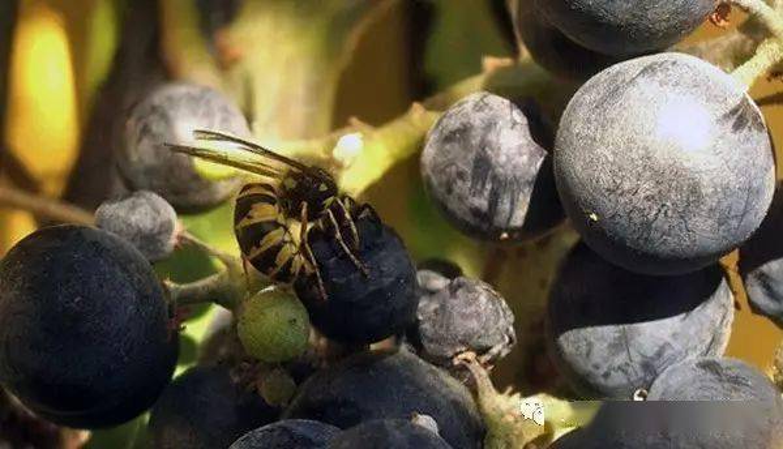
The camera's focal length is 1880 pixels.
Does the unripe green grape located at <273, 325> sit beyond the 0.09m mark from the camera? yes
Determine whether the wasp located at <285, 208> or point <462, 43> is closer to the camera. It's the wasp located at <285, 208>.
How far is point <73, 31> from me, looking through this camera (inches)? Estimated at 7.7in.
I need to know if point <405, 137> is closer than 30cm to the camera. yes
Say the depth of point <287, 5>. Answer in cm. Around 18.5cm.
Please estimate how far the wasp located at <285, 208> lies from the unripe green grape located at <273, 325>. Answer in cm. ~1.4cm
